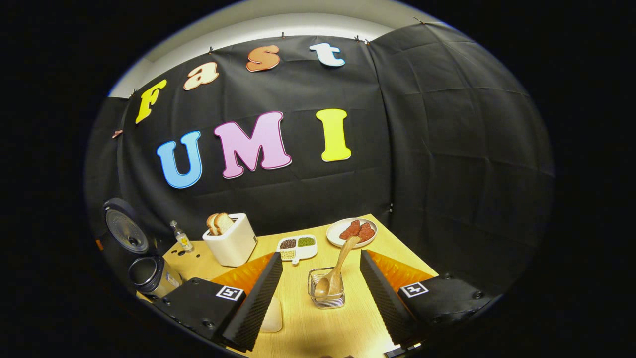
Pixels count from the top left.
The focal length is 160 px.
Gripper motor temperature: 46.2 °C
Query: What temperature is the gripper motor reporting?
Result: 46.2 °C
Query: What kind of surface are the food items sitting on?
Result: They are sitting on a light wooden tabletop.
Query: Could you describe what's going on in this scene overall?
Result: A two-fingered gripper points toward a wooden table holding a white toaster with bread, a plate of reddish-brown food, a sectioned white dish and a clear container with a wooden spoon. Behind the table hangs a black cloth backdrop decorated with large colorful letters. The view is circular, as if taken through a fisheye lens.
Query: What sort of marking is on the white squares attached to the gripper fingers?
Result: A black-and-white, blocky tag pattern
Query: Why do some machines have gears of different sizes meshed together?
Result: Meshing gears of different sizes changes the speed and turning force passed from one shaft to another.
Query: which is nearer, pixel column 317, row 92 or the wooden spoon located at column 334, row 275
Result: Going with the wooden spoon located at column 334, row 275.
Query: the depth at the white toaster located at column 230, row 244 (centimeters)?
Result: Maybe 44.5 centimeters.
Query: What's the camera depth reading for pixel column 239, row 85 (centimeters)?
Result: I'd estimate 61.3 centimeters.
